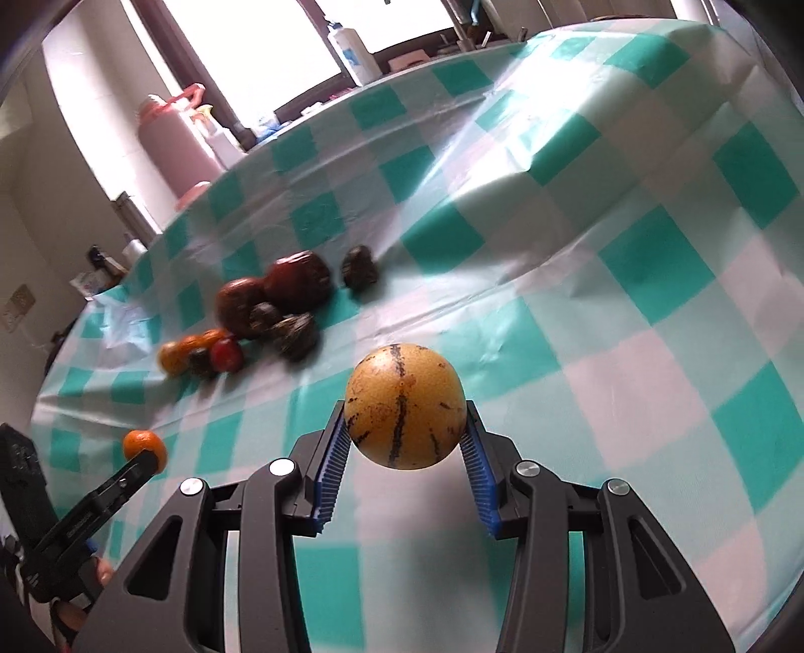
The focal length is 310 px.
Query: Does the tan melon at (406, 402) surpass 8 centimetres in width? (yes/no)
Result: no
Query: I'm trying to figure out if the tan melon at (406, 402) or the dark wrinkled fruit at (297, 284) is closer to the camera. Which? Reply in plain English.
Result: Of the two, the tan melon at (406, 402) and the dark wrinkled fruit at (297, 284), the one nearest the camera is the tan melon.
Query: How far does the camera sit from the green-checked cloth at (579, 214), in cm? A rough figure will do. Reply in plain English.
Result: From where the picture was taken, the green-checked cloth at (579, 214) is about 16 centimetres away.
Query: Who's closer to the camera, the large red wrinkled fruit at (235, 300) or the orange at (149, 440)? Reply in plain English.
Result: Of the large red wrinkled fruit at (235, 300) and the orange at (149, 440), the camera is closer to the orange.
